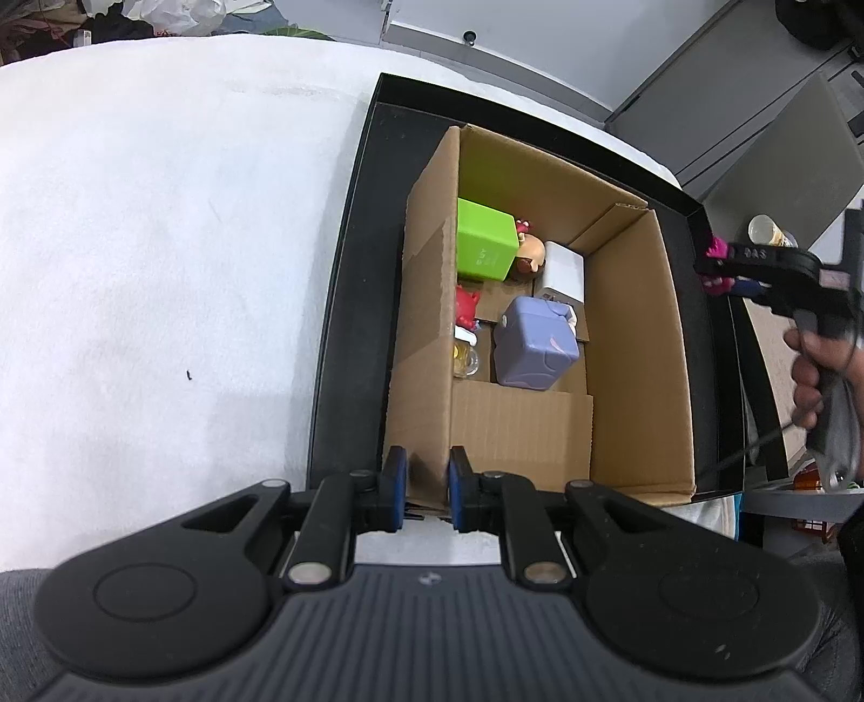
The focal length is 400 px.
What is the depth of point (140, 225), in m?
0.211
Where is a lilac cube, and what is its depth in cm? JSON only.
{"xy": [535, 346], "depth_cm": 22.6}
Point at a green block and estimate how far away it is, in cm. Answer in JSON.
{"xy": [484, 246], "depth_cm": 23.5}
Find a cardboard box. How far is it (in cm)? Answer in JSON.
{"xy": [427, 324], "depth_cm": 17.6}
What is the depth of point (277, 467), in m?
0.206
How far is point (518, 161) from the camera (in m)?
0.223
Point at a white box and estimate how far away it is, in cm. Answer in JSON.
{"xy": [565, 270], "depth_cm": 28.5}
